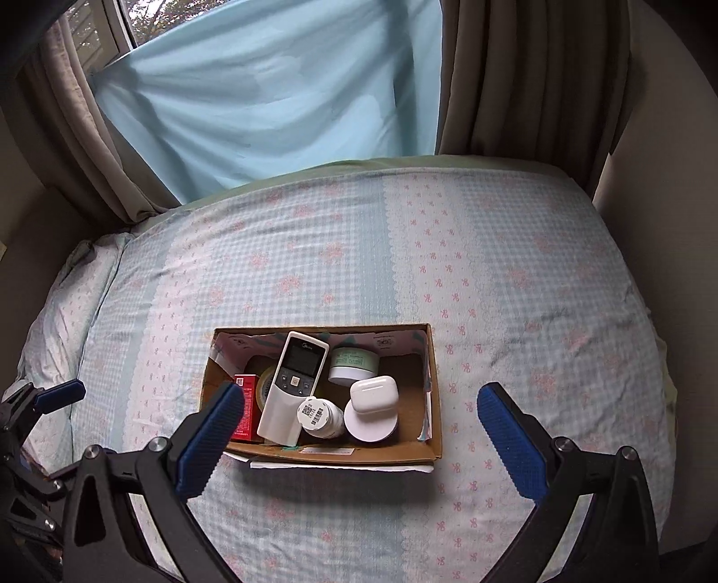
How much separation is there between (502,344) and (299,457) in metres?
0.335

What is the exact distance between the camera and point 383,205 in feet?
1.883

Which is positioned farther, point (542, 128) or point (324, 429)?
point (542, 128)

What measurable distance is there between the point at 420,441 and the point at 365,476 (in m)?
0.093

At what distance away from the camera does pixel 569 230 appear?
0.469m

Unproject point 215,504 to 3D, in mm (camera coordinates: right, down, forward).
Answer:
(-238, 328, 316)

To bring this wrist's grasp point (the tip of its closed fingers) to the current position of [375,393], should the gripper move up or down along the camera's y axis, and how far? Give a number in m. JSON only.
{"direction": "down", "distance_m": 0.069}

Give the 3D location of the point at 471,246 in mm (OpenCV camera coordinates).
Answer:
(213, -113, 488)

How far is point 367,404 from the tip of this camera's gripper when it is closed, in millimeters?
204

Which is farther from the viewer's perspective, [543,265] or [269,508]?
[543,265]

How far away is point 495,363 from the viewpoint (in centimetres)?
38.0

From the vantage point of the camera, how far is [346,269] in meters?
0.504

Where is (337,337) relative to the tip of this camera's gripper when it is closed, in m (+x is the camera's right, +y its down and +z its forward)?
(-0.031, 0.006, 0.230)

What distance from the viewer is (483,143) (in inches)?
24.73

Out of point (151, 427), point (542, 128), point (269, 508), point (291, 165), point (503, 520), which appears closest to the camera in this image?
point (503, 520)

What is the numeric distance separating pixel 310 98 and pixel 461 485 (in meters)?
1.026

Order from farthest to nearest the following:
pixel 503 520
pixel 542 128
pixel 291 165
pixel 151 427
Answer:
pixel 291 165, pixel 542 128, pixel 151 427, pixel 503 520

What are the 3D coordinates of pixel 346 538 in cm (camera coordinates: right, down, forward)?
(-1.9, 32.7, 28.1)

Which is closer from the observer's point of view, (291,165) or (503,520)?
(503,520)

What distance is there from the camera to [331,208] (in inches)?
23.41

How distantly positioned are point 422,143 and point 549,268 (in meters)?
0.637

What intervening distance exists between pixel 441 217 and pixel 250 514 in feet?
2.132

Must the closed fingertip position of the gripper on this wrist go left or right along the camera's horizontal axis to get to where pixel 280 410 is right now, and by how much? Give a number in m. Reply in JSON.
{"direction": "left", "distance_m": 0.105}

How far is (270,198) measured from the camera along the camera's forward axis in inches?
25.37

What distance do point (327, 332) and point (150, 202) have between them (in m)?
0.980

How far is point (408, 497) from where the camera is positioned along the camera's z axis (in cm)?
30.6

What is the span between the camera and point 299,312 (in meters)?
0.475
